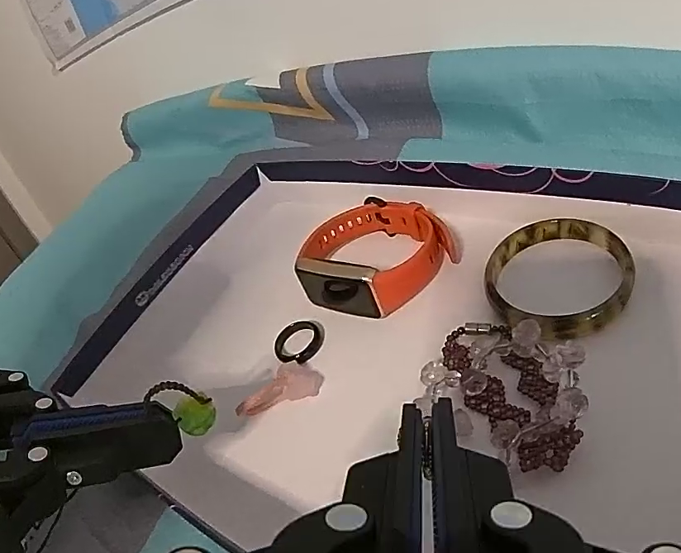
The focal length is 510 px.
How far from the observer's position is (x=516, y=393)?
165 mm

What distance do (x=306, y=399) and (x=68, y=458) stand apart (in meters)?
0.099

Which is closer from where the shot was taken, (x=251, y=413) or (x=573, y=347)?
(x=573, y=347)

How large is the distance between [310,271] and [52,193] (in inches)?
44.83

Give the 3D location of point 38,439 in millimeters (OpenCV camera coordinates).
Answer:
(-98, 49, 134)

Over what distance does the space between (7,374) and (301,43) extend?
0.328 meters

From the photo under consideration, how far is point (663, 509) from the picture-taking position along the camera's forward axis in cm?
11.6

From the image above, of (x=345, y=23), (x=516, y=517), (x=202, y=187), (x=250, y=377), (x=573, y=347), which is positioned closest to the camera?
(x=516, y=517)

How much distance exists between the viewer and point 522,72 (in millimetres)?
278

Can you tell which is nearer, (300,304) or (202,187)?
(300,304)

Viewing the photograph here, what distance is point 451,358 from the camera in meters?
0.185

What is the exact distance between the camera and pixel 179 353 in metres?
0.258

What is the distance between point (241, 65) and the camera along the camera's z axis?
0.440m

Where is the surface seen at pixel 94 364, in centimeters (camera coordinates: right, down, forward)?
(-13.4, 4.5, 24.7)

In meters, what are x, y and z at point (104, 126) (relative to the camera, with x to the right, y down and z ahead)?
(-0.364, -0.225, 0.687)

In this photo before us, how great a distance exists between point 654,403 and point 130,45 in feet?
1.967

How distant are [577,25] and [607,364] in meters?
0.210

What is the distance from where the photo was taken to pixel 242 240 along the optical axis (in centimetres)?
31.2

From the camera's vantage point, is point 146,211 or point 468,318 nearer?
point 468,318

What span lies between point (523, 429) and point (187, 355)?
173 mm

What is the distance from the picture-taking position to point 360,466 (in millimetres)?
96

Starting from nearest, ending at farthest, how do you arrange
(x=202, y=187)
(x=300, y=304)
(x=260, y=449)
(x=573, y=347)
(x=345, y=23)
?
(x=573, y=347), (x=260, y=449), (x=300, y=304), (x=345, y=23), (x=202, y=187)

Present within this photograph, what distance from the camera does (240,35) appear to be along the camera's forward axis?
0.414 meters
